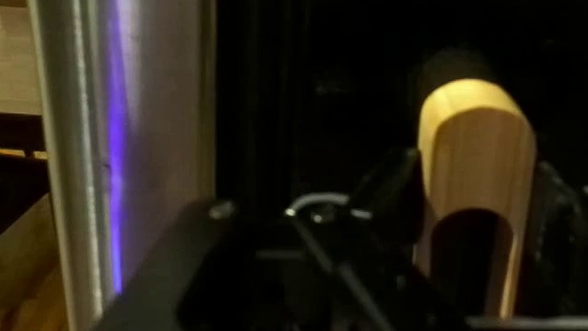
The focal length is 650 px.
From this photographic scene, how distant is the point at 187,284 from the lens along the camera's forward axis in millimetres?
105

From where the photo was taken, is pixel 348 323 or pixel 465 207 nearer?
pixel 348 323

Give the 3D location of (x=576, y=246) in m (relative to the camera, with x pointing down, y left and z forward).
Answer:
(0.017, -0.060, 0.134)

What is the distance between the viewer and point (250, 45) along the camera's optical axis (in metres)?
0.171

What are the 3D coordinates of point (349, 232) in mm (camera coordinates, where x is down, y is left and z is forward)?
(12, -10, 118)

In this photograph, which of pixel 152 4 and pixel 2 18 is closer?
pixel 152 4

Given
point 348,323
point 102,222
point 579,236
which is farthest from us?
point 102,222

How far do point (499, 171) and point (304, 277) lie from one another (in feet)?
0.220

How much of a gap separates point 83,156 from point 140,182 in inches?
0.66

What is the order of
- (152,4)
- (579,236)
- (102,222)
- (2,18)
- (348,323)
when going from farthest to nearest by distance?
(2,18), (102,222), (152,4), (579,236), (348,323)

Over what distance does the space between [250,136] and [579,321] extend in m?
0.108

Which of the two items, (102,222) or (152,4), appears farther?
(102,222)

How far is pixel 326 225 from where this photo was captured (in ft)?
0.401

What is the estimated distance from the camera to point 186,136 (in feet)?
0.573

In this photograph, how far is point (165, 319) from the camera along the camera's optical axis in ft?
0.319

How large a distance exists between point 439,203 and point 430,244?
0.013 metres

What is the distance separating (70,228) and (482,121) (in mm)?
120

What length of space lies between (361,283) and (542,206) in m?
0.077

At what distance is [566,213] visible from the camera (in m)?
0.142

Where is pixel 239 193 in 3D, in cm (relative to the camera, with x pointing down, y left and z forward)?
(0.8, 1.5, 19.2)

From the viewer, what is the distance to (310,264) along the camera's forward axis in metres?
0.119

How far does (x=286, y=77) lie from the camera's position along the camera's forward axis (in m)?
0.178

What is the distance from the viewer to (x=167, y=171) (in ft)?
0.587
